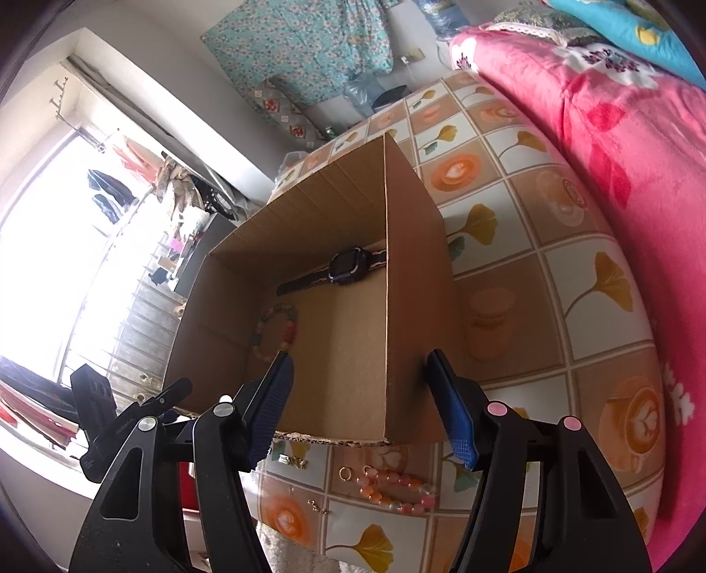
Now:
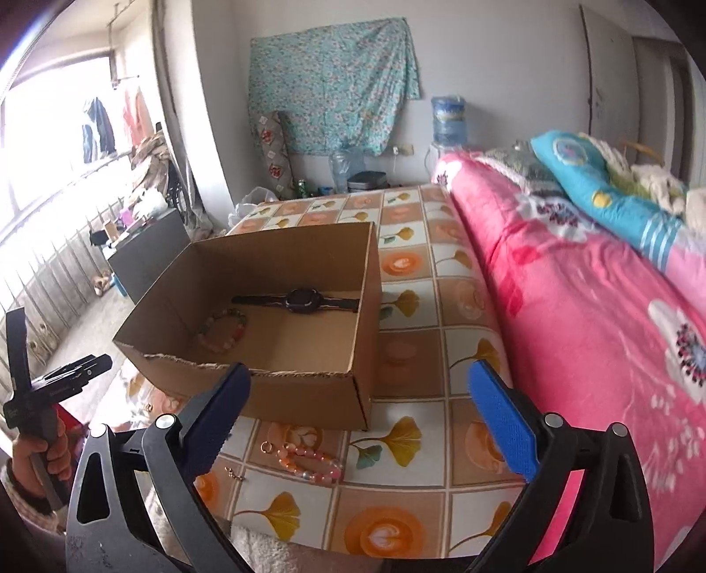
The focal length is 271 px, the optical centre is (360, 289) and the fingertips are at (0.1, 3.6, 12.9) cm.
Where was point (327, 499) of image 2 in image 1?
[422, 530]
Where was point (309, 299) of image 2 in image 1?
[355, 262]
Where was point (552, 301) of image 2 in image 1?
[668, 176]
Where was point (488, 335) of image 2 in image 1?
[603, 245]
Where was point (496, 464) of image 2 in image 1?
[636, 460]
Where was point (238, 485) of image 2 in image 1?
[325, 519]
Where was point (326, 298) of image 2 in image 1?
[375, 253]
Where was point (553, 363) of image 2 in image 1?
[695, 276]
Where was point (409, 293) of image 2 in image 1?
[479, 209]
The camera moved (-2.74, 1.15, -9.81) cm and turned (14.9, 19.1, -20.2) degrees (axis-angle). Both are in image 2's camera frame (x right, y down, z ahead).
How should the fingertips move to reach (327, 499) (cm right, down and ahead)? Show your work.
In image 1: (422, 530)
Lens distortion: too large to triangulate
Depth by eye ≈ 17.0 cm
Right of the camera ≈ -2.7 cm
Down from the camera ≈ 17.1 cm
From the fingertips = (right, down, depth) - fingertips = (-2.7, 17.1, 17.0) - (0.1, 3.6, 12.9) = (-2.8, 13.5, 4.1) cm
Would the fingertips close on that exact spot? no
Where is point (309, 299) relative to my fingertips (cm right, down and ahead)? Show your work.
In image 1: (355, 262)
Lens distortion: small
Corrected for the turn = (355, 262) rotated by (-14.9, -19.1, 20.2) degrees = (259, 316)
Shift in x = 259 - 309 = -50 px
Pixels from centre = 259 - 360 = -101 px
Depth = (focal length * move right - pixels from centre * move ahead) / shift = (271 * (-2.74) - (-101) * (-9.81)) / (-50) = (-742.54 - 990.81) / (-50) = -1733.35 / (-50) = 34.7 cm
Right of the camera = (x - centre x) * depth / focal length = (309 - 360) * 34.7 / 271 = -6.5 cm
Down from the camera = (y - centre y) * depth / focal length = (299 - 289) * 34.7 / 271 = 1.3 cm
From the fingertips = (right, down, depth) - fingertips = (-6.5, 1.3, 34.7) - (0.1, 3.6, 12.9) = (-6.6, -2.3, 21.8) cm
Would the fingertips close on that exact spot? no
